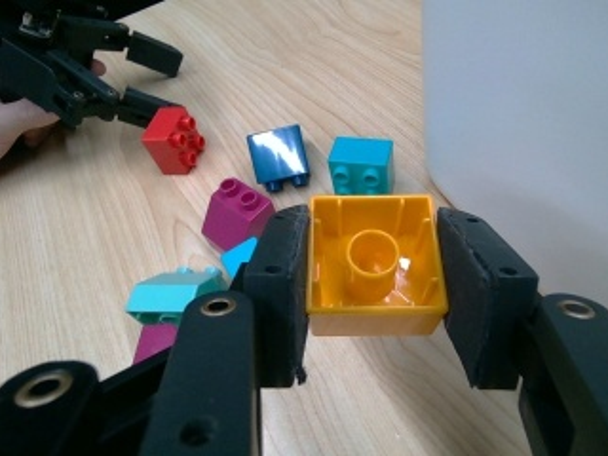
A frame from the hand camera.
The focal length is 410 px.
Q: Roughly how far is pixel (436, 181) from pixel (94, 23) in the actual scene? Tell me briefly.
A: approx 273 mm
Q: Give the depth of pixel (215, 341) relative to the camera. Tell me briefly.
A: 64 mm or so.
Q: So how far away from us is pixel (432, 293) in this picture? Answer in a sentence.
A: It's roughly 97 mm from the lens.
